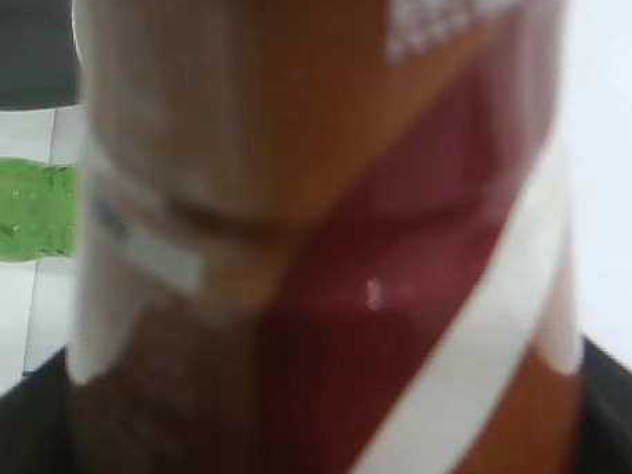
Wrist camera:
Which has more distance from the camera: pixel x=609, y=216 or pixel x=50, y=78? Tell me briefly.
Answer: It would be pixel x=609, y=216.
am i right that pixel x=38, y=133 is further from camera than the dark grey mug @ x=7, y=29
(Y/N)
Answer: Y
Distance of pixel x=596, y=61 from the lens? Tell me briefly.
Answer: Close to 0.508 m.
